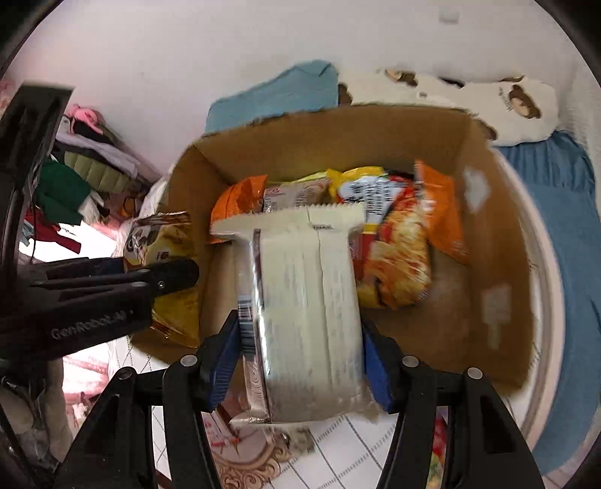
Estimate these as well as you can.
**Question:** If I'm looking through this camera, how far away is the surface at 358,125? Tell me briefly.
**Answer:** 21 centimeters from the camera.

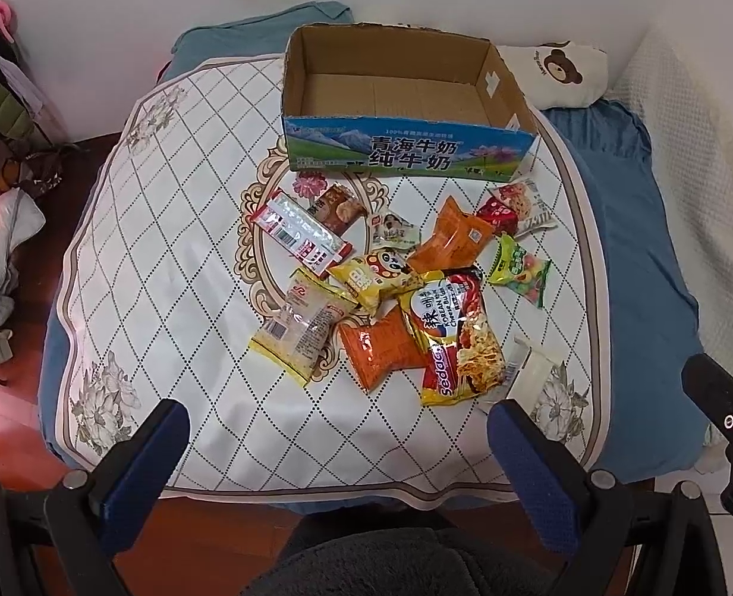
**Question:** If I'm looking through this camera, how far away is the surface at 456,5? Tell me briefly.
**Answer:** 94 centimeters from the camera.

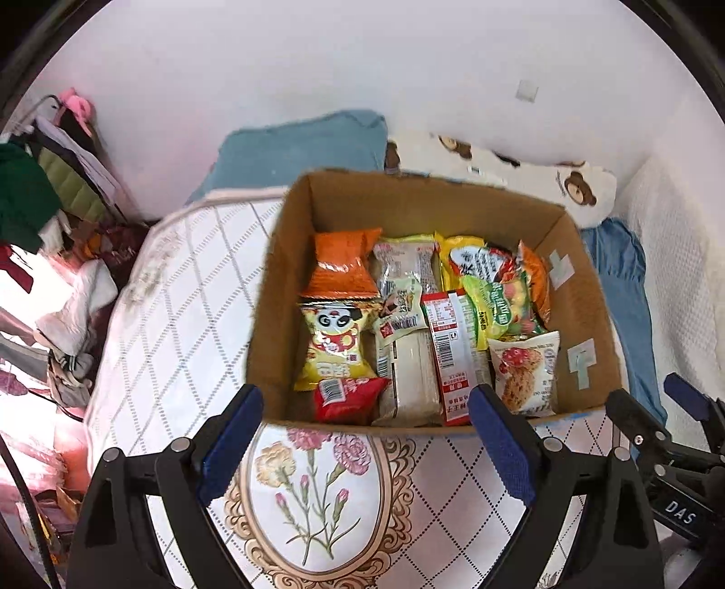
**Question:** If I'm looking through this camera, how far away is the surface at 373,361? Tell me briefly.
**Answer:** 28 centimeters from the camera.

